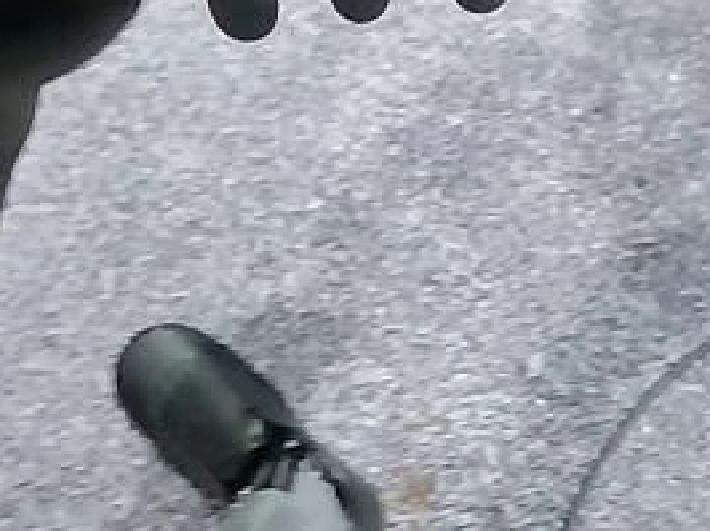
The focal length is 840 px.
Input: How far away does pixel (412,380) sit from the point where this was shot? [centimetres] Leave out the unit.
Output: 55.4
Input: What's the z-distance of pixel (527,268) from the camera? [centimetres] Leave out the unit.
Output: 57.5
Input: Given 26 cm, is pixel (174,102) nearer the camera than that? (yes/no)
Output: No.
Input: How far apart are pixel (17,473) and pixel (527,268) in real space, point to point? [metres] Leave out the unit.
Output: 0.342
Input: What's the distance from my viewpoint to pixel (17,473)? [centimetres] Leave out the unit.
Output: 52.1
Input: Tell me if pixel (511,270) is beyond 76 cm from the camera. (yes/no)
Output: No.
